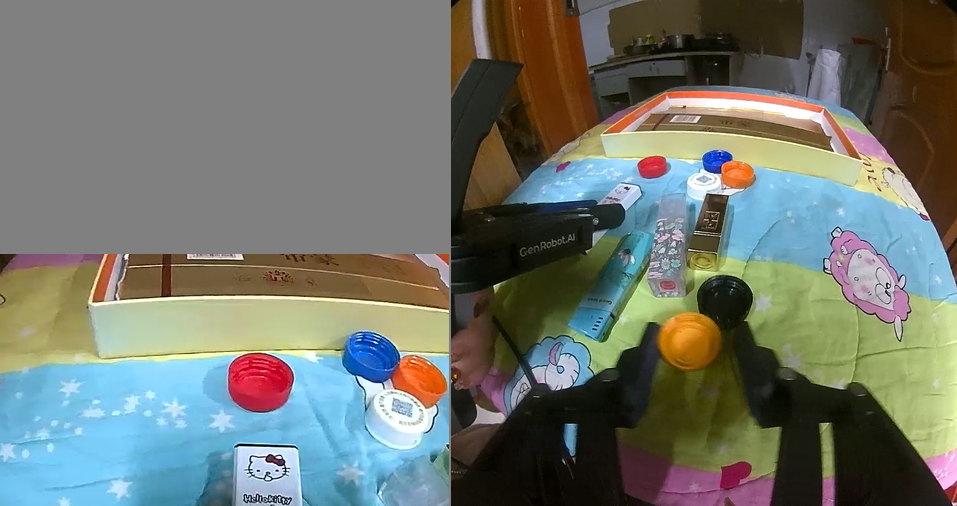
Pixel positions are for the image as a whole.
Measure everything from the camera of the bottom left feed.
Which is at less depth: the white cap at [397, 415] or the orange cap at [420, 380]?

Closer: the white cap

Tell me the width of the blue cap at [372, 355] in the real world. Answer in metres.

I'd put it at 0.030 meters.

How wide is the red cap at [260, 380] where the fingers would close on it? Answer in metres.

My estimate is 0.031 meters.

